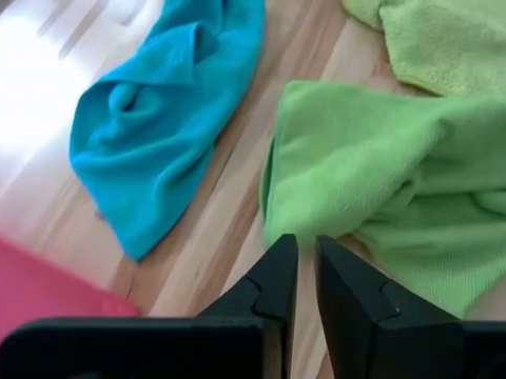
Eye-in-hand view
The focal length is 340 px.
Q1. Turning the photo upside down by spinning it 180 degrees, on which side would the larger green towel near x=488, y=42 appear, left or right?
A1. Left

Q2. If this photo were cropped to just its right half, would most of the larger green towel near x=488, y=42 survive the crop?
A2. Yes

